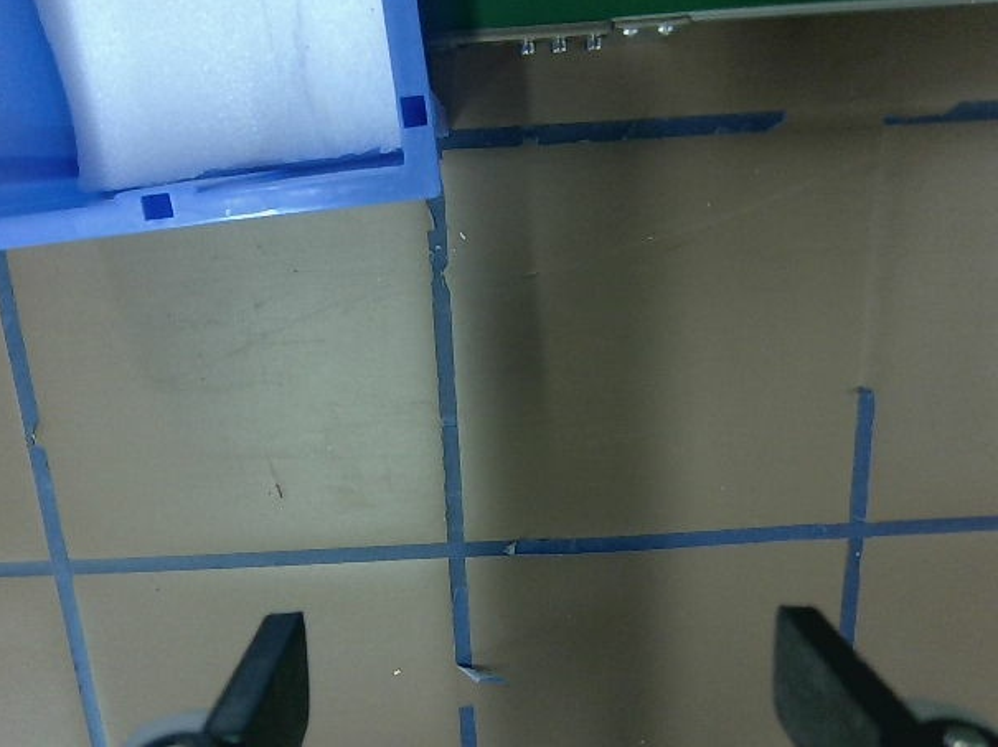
What two moves in the plane perpendicular to the gripper's axis would put the TCP in line with the blue bin at pixel column 10, row 160? No need to be exact. Don't use digits.
Twenty-two centimetres left and twelve centimetres up.
Please tell me the depth of the blue bin at pixel column 10, row 160 as seen from the camera. No need to be exact. Don't use digits.
Thirty-three centimetres.
